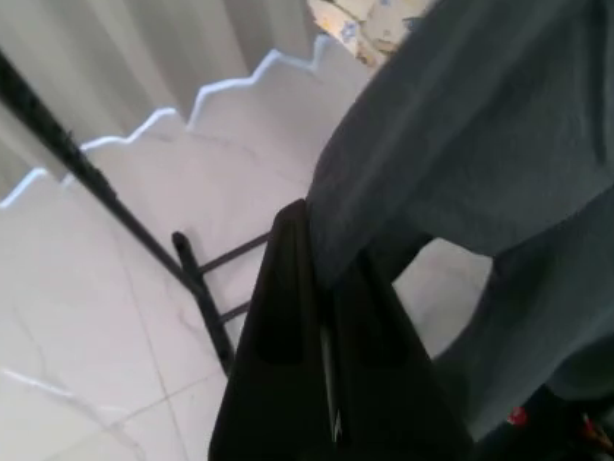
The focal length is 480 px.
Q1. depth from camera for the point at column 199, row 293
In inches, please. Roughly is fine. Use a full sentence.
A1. The distance from the camera to the point at column 199, row 293 is 42 in.

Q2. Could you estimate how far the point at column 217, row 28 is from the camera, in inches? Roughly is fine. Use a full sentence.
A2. In camera coordinates, the point at column 217, row 28 has a depth of 51 in.

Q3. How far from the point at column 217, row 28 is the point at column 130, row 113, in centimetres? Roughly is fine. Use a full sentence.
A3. The point at column 130, row 113 and the point at column 217, row 28 sit about 35 cm from each other.

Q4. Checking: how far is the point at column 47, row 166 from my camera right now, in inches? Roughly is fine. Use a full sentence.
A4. From the lens, the point at column 47, row 166 is about 51 in away.

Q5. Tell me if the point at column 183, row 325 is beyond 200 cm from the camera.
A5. No

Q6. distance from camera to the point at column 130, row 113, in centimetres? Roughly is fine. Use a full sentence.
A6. Seen from the camera, the point at column 130, row 113 lies at a depth of 136 cm.

